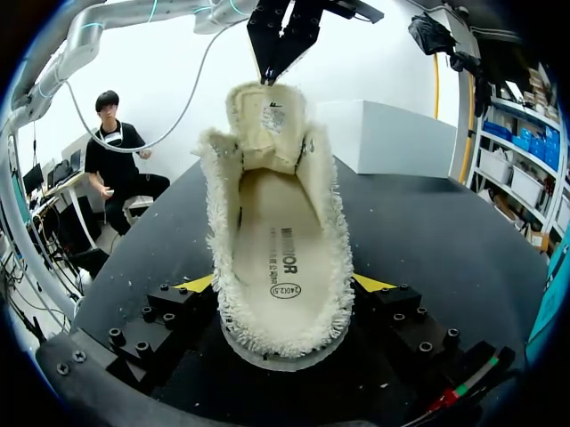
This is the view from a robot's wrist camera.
the surface at <355, 176> z distance from camera = 12.6 in
closer: the surface at <178, 204> or the surface at <167, 225> = The surface at <167, 225>
the surface at <394, 89> observed depth = 45.4 in
depth at the surface at <147, 287> = 4.5 in
nearer the camera, the surface at <361, 90> or the surface at <370, 140> = The surface at <370, 140>
